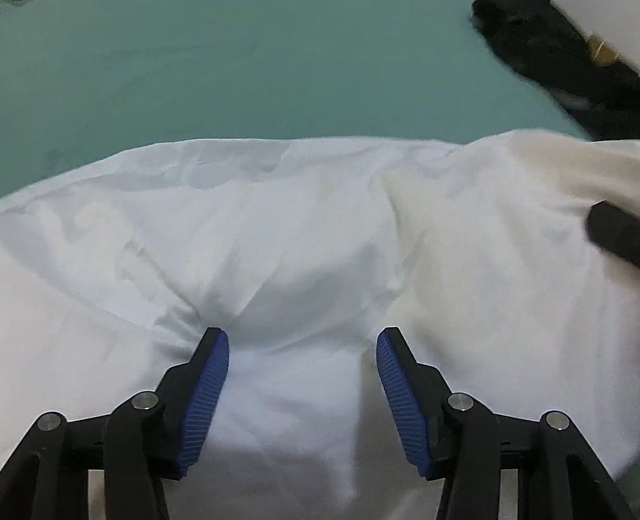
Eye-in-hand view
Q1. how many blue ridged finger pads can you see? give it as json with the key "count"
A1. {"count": 2}

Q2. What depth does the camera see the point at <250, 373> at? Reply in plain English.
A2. Estimated at 0.114 meters.

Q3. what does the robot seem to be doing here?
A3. it looks like it's handling a piece of cloth, maybe to fold or straighten it.

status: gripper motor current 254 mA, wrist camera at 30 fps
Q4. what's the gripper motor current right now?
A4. the gripper motor current is 254 mA.

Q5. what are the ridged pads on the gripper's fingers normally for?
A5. they help the gripper hold onto things without slipping.

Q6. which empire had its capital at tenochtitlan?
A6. the aztec empire

